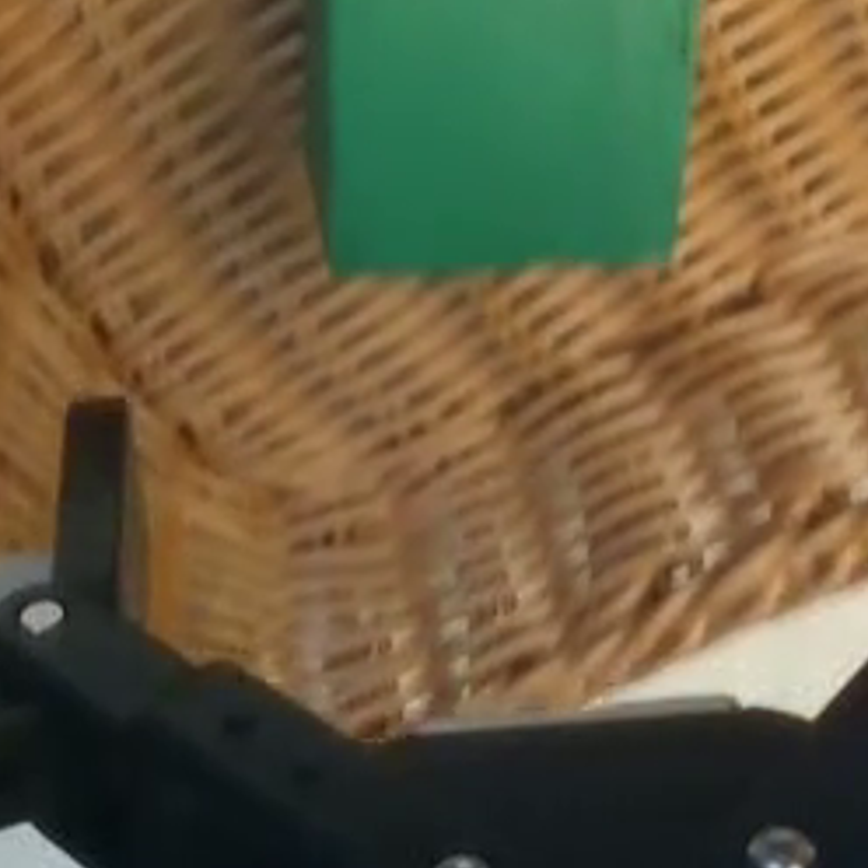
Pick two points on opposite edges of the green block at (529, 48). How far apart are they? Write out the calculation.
Physical span: about 5.1 cm
Edge pixels: (309, 48), (694, 48)
Apparent span = 694 - 309 = 385 px
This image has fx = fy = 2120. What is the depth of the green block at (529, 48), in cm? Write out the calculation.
Distance from the camera = focal length * physical span / apparent span = 2120 * 5.1 / 385 = 28.1 cm
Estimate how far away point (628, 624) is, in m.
0.34
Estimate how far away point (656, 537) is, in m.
0.35
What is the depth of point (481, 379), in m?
0.37
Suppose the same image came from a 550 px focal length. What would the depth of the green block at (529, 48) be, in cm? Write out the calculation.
Distance from the camera = focal length * physical span / apparent span = 550 * 5.1 / 385 = 7.3 cm
